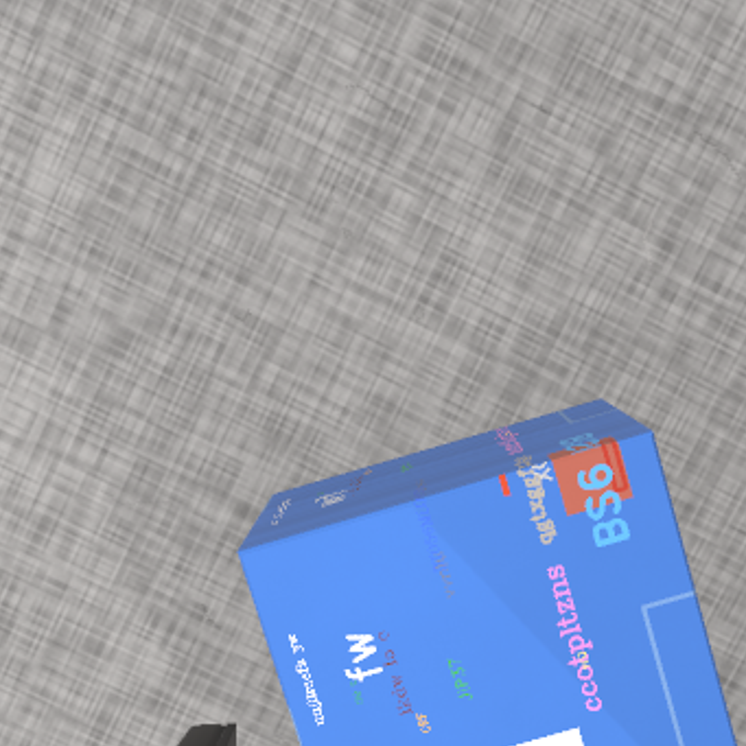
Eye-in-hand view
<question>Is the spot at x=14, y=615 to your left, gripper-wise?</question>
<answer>yes</answer>
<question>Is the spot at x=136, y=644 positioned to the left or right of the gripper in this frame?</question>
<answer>left</answer>
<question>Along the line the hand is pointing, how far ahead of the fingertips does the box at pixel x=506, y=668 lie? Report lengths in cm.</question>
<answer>3.5 cm</answer>
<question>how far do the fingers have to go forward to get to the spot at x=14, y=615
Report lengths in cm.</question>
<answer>8.3 cm</answer>
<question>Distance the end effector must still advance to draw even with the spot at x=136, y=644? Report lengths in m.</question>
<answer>0.084 m</answer>
